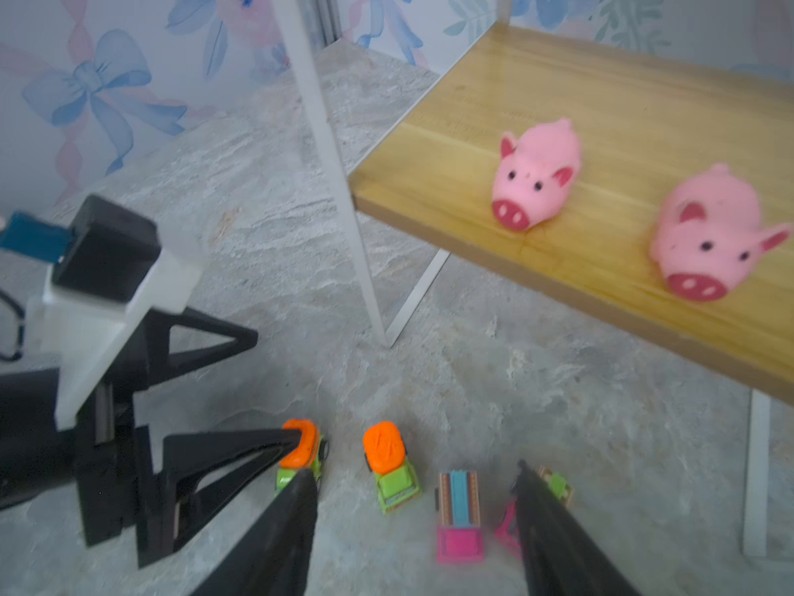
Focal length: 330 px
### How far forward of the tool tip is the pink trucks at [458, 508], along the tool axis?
I'd say 0.067 m.

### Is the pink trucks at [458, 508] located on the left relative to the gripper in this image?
nope

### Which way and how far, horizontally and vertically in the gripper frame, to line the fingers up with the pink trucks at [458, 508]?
Move the gripper 0.029 m right and 0.114 m down.

